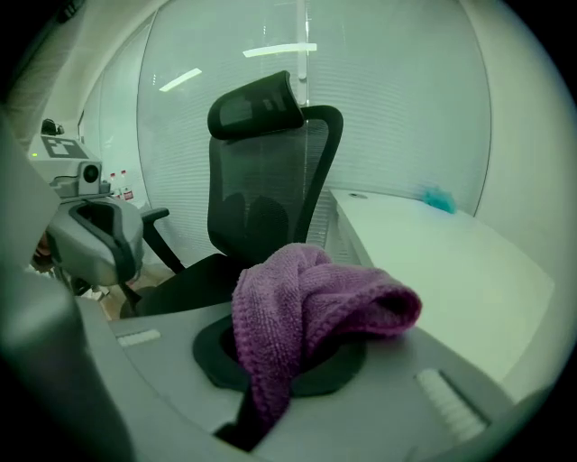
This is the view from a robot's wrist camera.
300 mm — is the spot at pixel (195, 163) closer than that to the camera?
no
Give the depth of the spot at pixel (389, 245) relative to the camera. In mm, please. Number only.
168
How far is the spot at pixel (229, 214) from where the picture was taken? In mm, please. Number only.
495
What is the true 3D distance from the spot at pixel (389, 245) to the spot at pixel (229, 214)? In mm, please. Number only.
497
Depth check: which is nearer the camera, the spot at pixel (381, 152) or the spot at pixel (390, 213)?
spot at pixel (390, 213)
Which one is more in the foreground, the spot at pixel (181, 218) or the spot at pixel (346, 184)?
spot at pixel (346, 184)
